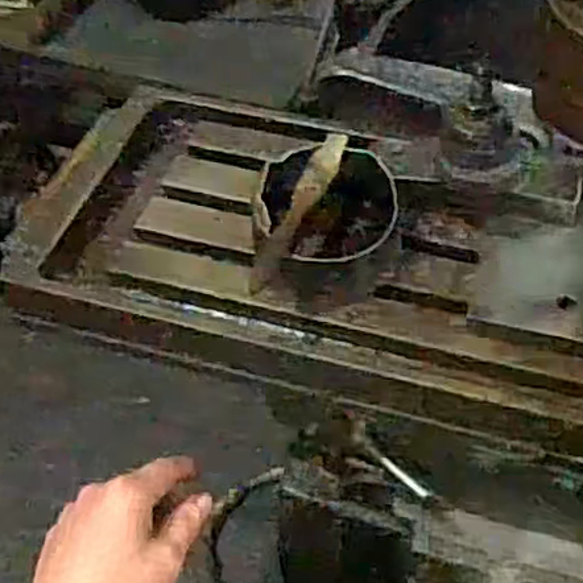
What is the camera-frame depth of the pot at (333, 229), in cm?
60.2
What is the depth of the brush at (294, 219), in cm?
59.1
